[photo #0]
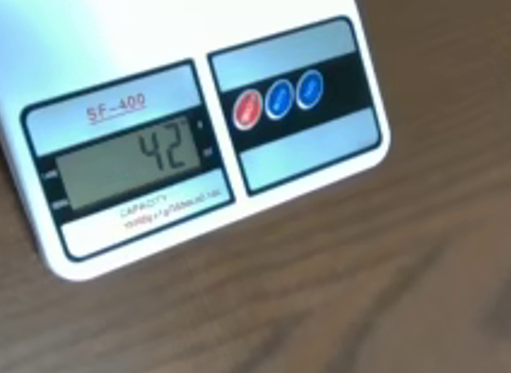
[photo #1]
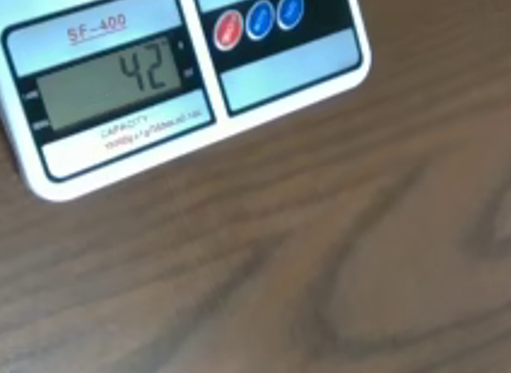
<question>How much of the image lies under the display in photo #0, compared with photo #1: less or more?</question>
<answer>less</answer>
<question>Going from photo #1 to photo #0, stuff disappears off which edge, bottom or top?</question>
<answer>bottom</answer>
